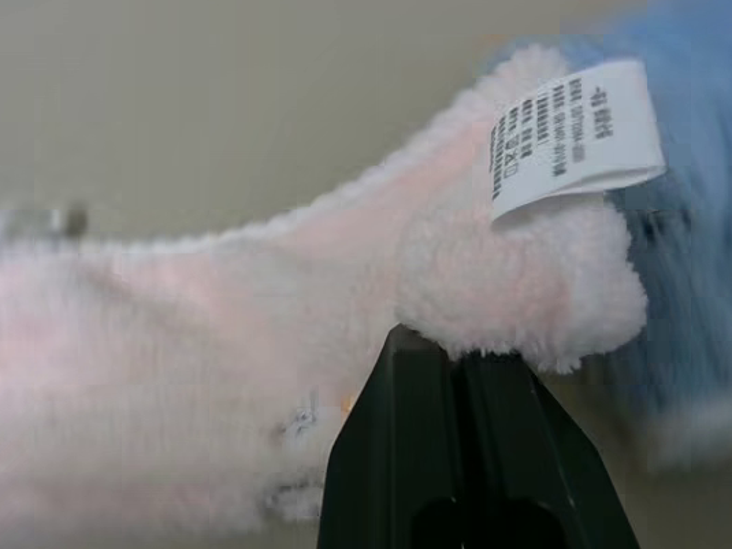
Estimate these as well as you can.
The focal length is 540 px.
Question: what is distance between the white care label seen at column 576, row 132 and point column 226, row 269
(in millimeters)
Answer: 83 millimeters

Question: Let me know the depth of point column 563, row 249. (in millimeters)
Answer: 80 millimeters

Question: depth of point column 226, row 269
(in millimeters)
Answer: 128 millimeters

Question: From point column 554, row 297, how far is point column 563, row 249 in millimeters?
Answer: 8 millimeters

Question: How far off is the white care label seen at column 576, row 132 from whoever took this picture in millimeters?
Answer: 81 millimeters

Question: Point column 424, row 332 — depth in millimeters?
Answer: 75 millimeters

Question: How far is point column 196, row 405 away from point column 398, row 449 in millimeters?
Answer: 61 millimeters

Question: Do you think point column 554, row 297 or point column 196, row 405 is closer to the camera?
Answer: point column 554, row 297

